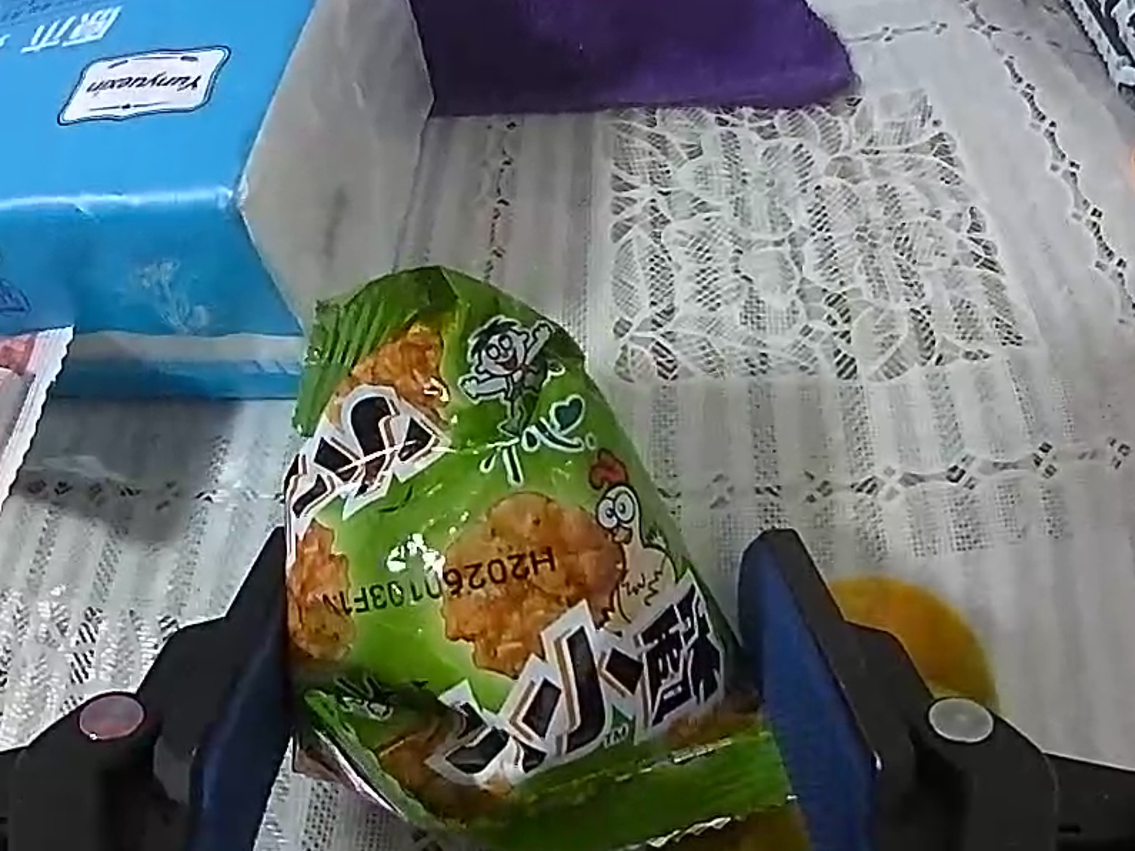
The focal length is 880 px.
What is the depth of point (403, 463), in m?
0.095
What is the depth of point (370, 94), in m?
0.155
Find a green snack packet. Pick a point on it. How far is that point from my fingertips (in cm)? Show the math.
Where the fingertips would meet: pixel (540, 567), depth: about 12.9 cm
Green snack packet: pixel (508, 581), depth: about 9.0 cm
Ahead = object depth - fingertip depth = 9.0 - 12.9 = -3.9 cm
Right of the fingertips: about -0.4 cm
Down from the fingertips: about -0.9 cm
Straight-line distance = sqrt(ahead^2 + right^2 + down^2) = sqrt((-3.9)^2 + (-0.4)^2 + (-0.9)^2) = 4.0 cm
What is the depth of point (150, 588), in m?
0.132
